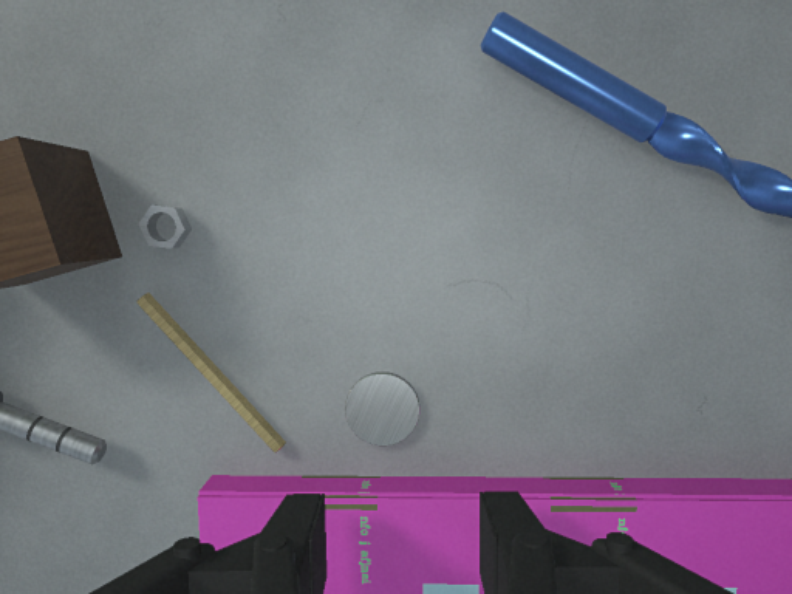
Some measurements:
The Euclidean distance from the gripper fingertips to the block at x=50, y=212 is 101 millimeters.
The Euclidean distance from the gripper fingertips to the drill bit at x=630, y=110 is 106 millimeters.
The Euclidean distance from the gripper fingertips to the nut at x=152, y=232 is 91 millimeters.
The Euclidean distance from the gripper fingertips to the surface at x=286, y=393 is 44 millimeters.
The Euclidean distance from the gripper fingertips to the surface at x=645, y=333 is 74 millimeters.
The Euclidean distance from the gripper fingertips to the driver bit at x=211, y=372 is 60 millimeters.
